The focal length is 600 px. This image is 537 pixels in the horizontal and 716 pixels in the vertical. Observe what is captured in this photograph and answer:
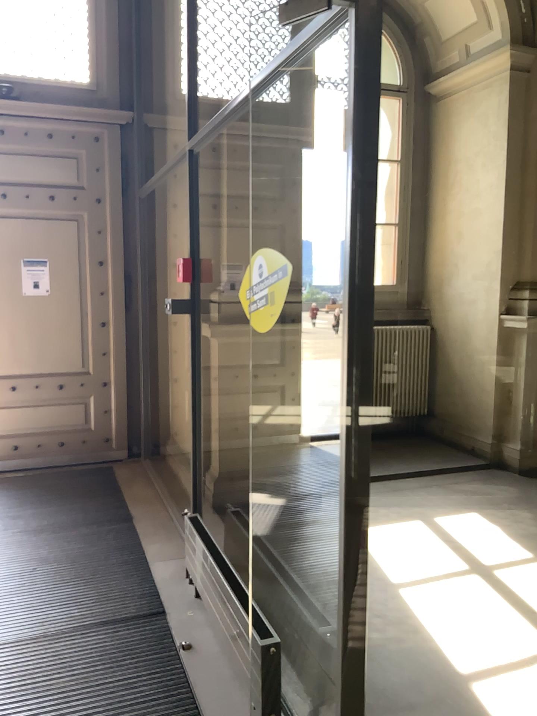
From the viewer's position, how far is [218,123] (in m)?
2.67

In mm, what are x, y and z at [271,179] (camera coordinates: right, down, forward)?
(28, -1209, 4242)

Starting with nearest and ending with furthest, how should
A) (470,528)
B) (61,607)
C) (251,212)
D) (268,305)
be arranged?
(268,305)
(61,607)
(470,528)
(251,212)

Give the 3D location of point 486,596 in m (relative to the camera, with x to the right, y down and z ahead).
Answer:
(1.12, 1.26, 3.07)

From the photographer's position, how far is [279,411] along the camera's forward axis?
4352 mm

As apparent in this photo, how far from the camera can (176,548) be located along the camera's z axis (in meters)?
3.52

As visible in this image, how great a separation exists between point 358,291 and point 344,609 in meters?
0.93

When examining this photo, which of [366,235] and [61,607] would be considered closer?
[366,235]

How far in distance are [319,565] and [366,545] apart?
1.26 feet

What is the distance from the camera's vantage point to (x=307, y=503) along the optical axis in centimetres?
427

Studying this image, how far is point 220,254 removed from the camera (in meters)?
4.24

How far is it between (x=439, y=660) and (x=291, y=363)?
2236 mm

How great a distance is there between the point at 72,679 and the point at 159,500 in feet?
6.53

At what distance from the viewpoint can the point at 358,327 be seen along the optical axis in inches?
62.7

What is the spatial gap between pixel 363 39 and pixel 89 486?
3.90 m

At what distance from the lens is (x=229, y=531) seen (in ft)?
12.3

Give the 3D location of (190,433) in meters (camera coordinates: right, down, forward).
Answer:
(-0.44, 0.48, 3.45)

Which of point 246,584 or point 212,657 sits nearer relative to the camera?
point 246,584

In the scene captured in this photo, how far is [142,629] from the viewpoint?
8.98 ft

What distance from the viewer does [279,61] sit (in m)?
1.94

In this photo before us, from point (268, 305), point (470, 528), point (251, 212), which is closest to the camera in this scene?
point (268, 305)

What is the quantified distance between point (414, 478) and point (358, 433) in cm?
353

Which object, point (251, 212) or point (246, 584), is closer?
point (246, 584)
